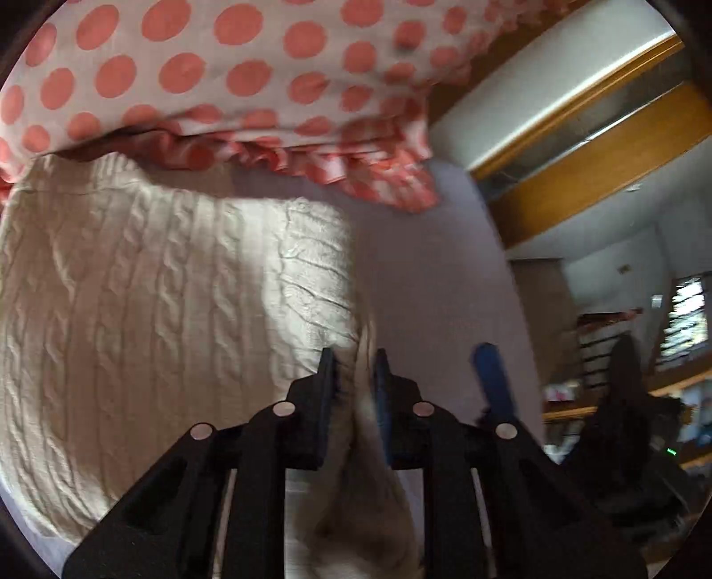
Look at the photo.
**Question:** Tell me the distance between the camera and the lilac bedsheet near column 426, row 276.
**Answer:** 265 mm

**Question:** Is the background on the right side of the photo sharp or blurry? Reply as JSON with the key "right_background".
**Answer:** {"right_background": "blurry"}

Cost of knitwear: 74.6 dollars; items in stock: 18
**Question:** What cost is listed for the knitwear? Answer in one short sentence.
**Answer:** The listed cost of the knitwear is 74.6 dollars.

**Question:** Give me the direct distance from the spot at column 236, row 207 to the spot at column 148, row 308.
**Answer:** 89 mm

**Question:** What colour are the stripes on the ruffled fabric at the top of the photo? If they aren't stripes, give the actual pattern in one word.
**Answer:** Dots

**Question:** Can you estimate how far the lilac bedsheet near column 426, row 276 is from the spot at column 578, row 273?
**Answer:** 3066 mm

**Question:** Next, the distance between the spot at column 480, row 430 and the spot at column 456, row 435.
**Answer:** 10 mm

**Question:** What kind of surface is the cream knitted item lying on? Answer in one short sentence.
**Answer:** It is lying on what looks like a bed with a plain purplish-grey sheet.

